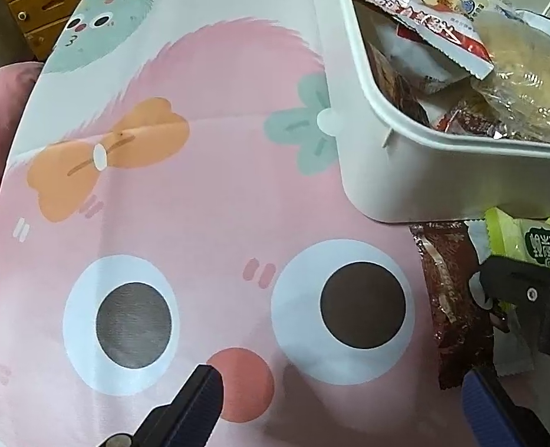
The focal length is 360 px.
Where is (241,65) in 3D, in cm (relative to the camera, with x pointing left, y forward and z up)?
(2.4, 21.9, 10.2)

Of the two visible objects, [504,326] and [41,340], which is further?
[41,340]

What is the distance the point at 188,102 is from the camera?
209 mm

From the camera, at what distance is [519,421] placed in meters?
0.065

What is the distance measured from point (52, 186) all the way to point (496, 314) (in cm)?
25.2

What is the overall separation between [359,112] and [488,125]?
0.302 ft

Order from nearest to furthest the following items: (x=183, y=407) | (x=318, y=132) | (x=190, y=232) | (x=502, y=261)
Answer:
(x=183, y=407)
(x=502, y=261)
(x=190, y=232)
(x=318, y=132)

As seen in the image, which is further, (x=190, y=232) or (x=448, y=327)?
(x=190, y=232)

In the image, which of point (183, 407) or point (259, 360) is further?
point (259, 360)

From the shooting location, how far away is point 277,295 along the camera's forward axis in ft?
0.543

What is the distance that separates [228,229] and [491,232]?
0.416 feet

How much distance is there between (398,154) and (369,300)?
0.079m

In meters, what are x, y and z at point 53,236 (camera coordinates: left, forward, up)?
(0.128, 0.180, -0.003)

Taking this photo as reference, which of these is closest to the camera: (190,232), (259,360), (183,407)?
(183,407)

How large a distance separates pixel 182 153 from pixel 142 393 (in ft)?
0.409

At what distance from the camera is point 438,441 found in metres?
0.136

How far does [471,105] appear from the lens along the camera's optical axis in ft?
0.580

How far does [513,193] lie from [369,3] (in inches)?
4.79

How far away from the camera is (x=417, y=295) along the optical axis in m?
0.164

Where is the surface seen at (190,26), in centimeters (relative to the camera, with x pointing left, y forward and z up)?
(6.8, 23.8, 14.7)

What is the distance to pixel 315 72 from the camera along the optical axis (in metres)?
0.217

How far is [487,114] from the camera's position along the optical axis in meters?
0.167

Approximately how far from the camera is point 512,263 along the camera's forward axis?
4.87 inches
